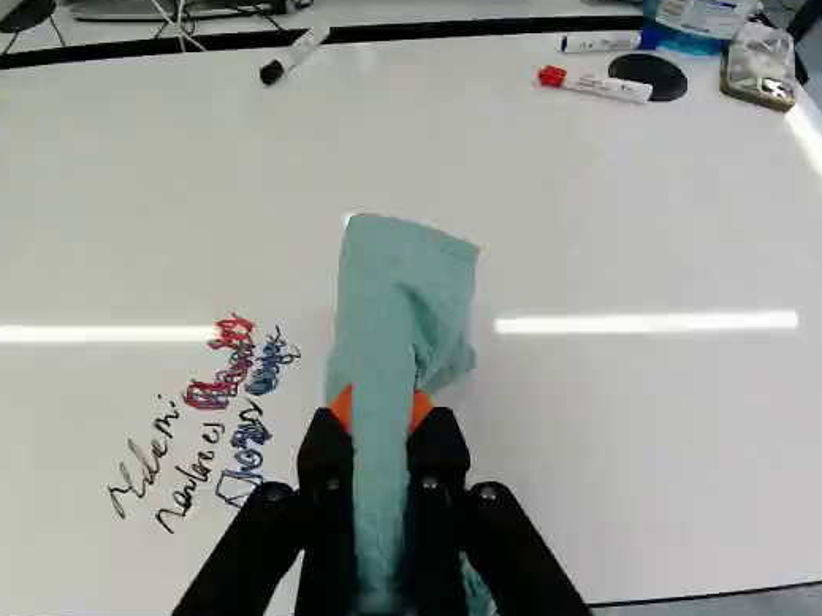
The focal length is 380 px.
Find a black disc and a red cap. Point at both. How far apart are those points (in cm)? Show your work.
Black disc: at (646, 68), depth ≈ 43.8 cm
Red cap: at (551, 76), depth ≈ 42.5 cm
Gap across the image ≈ 12.2 cm
Depth gap = 43.8 − 42.5 = 1.3 cm
Straight-line distance = √(gap across the image² + depth gap²) = √(12.2² + 1.3²) = 12.3 cm
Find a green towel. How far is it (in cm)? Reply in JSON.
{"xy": [404, 295], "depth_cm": 14.5}
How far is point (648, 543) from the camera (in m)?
0.244
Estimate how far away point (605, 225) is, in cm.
35.0
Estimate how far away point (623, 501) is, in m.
0.256
